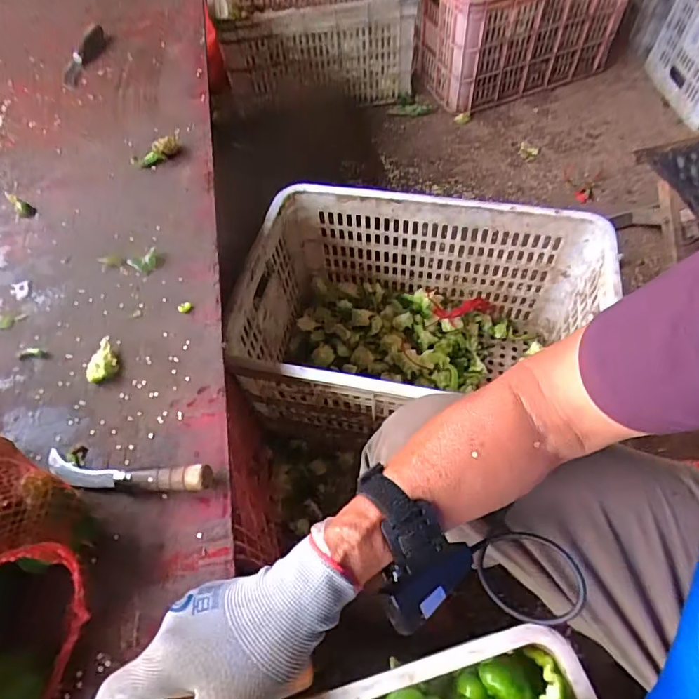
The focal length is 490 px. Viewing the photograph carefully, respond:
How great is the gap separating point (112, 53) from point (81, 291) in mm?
579

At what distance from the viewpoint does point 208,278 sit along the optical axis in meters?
0.63

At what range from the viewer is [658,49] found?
133.4 centimetres

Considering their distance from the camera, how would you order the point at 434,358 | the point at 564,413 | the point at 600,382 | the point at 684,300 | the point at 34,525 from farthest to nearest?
the point at 434,358
the point at 34,525
the point at 564,413
the point at 600,382
the point at 684,300

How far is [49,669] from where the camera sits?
1.333 ft

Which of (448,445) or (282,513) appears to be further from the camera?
(282,513)

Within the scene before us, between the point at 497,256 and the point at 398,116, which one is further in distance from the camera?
the point at 398,116

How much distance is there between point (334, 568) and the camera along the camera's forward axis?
291 millimetres

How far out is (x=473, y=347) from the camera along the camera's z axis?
0.93 meters

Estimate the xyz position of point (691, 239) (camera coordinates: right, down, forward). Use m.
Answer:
(0.600, -0.193, 0.856)

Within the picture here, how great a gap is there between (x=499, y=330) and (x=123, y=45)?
90.3 centimetres

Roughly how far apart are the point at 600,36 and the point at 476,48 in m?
0.39

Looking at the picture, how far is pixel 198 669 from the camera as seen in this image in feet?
0.86

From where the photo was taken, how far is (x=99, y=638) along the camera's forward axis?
431mm

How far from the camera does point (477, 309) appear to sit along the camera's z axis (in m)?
0.94

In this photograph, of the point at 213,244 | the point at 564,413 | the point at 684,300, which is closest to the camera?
the point at 684,300

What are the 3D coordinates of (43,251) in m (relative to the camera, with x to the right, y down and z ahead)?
(-0.430, -0.137, 0.685)

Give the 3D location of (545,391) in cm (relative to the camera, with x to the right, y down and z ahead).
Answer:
(13.6, 2.9, 33.8)

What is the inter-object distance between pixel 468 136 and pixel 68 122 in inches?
35.76

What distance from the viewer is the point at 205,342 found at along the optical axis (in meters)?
0.58

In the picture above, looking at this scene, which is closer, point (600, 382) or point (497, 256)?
point (600, 382)

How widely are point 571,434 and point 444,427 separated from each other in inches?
3.51

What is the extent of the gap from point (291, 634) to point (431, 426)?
0.536 ft
